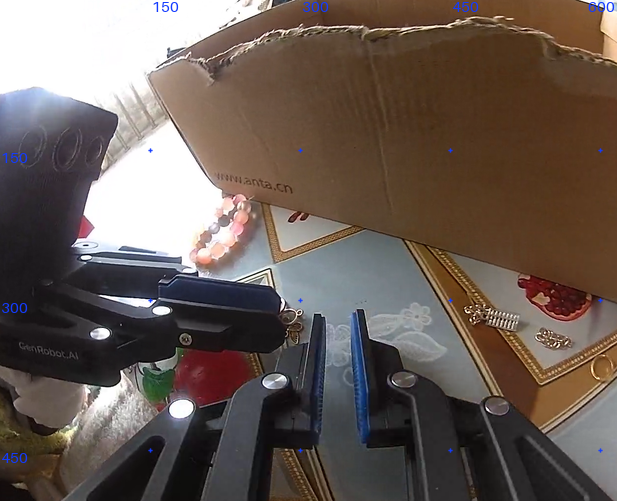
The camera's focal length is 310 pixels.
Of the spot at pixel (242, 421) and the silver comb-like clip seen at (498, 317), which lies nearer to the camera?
spot at pixel (242, 421)
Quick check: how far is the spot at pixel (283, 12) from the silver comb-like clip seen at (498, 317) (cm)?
28
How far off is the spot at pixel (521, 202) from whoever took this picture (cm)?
8
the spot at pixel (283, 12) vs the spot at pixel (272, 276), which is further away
spot at pixel (283, 12)
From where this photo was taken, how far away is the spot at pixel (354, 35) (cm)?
7
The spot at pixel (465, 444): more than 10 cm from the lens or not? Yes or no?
No
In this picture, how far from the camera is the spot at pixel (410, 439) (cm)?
6
